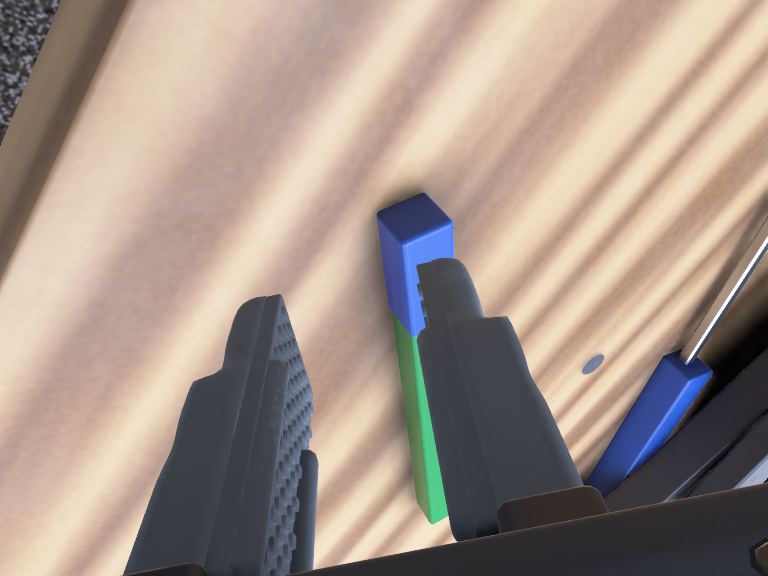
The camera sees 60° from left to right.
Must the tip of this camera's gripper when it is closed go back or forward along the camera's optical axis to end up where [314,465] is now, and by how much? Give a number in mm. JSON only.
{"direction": "back", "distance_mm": 22}

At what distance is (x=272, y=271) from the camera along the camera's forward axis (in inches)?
8.73

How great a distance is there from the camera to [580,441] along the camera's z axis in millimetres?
460

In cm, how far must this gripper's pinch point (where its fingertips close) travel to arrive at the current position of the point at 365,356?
12.5

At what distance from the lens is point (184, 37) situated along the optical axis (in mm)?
160

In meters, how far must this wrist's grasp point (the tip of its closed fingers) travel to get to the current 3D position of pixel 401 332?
0.11

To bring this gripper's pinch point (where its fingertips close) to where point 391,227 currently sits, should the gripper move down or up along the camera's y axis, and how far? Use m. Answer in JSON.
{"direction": "up", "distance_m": 0.030}

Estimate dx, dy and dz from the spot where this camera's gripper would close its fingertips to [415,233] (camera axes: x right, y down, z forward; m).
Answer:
(0.015, -0.027, 0.063)

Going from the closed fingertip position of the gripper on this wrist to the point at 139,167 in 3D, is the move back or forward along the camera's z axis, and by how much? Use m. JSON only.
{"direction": "forward", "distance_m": 0.023}

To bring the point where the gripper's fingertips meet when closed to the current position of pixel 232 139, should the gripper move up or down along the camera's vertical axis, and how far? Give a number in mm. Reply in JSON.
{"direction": "up", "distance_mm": 51}

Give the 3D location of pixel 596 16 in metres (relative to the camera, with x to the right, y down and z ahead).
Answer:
(0.070, -0.089, 0.220)

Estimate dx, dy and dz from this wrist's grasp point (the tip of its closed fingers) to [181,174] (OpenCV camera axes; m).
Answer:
(-0.050, -0.041, 0.030)

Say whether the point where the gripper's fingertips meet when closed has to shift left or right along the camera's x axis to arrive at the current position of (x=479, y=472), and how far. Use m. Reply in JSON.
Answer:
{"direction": "right", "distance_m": 0.017}

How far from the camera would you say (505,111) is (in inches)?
8.94

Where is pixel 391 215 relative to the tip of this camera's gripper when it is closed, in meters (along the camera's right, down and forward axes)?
(0.008, -0.034, 0.071)

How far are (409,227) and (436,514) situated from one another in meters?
0.21

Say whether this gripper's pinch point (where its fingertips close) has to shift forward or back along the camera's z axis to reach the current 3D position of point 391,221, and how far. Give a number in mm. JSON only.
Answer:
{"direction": "forward", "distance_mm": 69}

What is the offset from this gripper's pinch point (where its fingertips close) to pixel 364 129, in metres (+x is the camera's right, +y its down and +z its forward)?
(-0.001, -0.058, 0.050)
